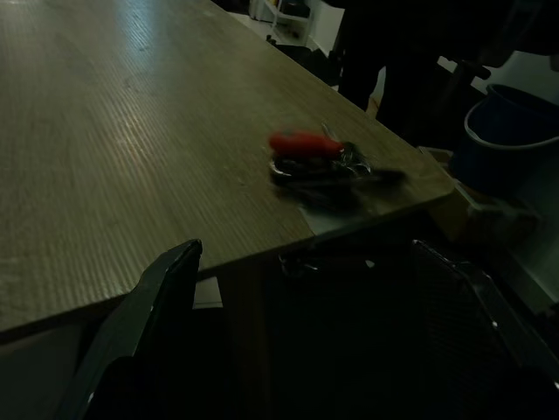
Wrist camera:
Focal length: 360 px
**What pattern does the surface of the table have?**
streaky wood grain

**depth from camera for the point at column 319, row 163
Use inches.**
Approximately 9.8 in.

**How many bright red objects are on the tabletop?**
There is one bright red object on the tabletop.

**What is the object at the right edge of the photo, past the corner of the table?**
a dark blue bucket

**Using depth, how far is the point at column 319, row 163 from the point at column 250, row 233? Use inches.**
It's about 3.0 in.

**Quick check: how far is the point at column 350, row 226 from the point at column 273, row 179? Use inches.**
About 2.5 in.

